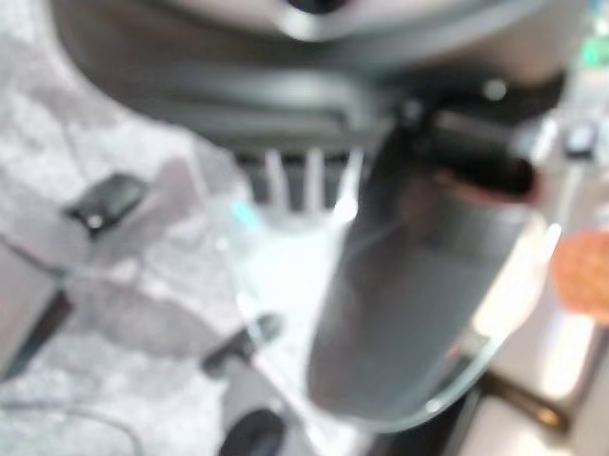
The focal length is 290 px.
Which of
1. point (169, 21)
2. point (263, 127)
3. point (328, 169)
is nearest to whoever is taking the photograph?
point (169, 21)

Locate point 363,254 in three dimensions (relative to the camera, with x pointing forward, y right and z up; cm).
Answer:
(6.9, 1.1, -0.4)

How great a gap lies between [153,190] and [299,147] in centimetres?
52.7

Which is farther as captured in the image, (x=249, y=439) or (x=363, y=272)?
(x=249, y=439)

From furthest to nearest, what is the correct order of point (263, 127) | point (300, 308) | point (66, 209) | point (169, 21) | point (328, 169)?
point (66, 209), point (300, 308), point (328, 169), point (263, 127), point (169, 21)

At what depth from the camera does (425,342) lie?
6.6cm

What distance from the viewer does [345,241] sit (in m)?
0.08

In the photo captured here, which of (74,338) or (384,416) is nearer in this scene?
(384,416)

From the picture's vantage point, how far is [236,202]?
242 millimetres

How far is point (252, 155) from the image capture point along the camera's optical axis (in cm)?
9.7

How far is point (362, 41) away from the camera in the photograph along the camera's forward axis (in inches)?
1.66

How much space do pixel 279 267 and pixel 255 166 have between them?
16.0 cm

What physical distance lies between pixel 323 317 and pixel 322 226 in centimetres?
8.4

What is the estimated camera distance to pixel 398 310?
6.6cm

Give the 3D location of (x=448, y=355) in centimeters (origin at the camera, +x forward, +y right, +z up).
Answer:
(6.7, 3.0, -2.7)

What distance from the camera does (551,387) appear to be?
0.57 m

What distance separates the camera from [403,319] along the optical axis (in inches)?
2.61

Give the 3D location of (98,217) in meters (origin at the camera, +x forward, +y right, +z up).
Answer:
(0.443, -0.338, 0.034)

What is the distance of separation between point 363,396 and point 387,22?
0.09 metres

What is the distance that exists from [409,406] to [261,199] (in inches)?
3.84

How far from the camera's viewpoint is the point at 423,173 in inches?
2.16
